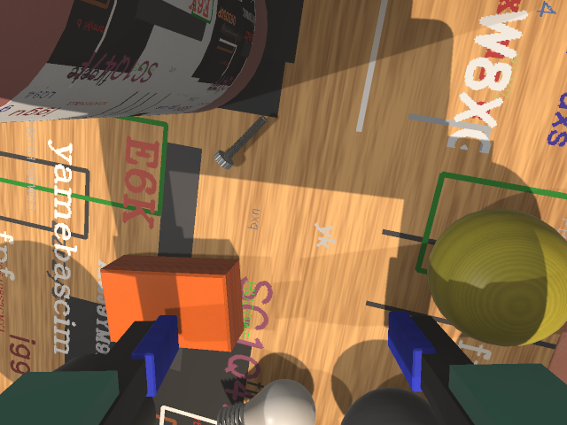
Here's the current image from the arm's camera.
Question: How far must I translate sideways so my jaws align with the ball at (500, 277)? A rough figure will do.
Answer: My estimate is 5 cm right.

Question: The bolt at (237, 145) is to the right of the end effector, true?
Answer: no

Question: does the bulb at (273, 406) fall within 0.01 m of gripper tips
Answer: no

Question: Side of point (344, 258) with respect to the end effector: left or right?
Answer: Easy: right.

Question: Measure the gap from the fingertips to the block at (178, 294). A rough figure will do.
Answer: The fingertips are 4 cm from the block at (178, 294).

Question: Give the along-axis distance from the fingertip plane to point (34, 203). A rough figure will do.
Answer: About 3 cm, forward only.

